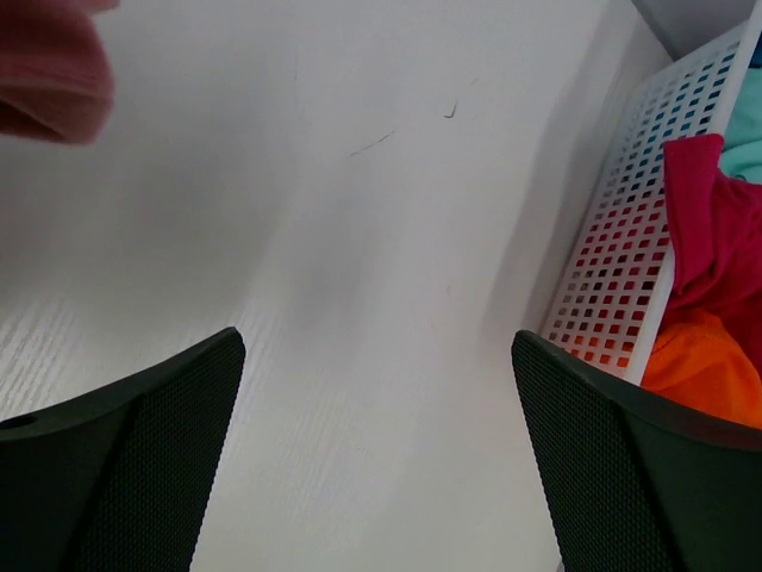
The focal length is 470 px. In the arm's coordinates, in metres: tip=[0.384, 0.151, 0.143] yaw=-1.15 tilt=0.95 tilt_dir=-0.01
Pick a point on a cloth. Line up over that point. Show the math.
Cloth: pixel (699, 368)
Going straight down, the gripper lands at: (262, 309)
Error right in the image ≈ 0.234 m
Error up in the image ≈ -0.037 m
Image right, in the arm's axes = (cos(yaw), sin(yaw)) = (cos(-1.15), sin(-1.15)) = (0.408, -0.913)
Image up, in the arm's axes = (-sin(yaw), cos(yaw)) = (0.913, 0.408)
Move = error right * image right + error up * image up = 0.234 * (0.408, -0.913) + (-0.037) * (0.913, 0.408) = (0.062, -0.229) m
Goal = tip + move = (0.384, 0.151) + (0.062, -0.229) = (0.446, -0.078) m
Length of the move = sqrt(0.062^2 + (-0.229)^2) = 0.237 m
Lined up already (within 0.02 m)? 0.237 >= 0.02, so no
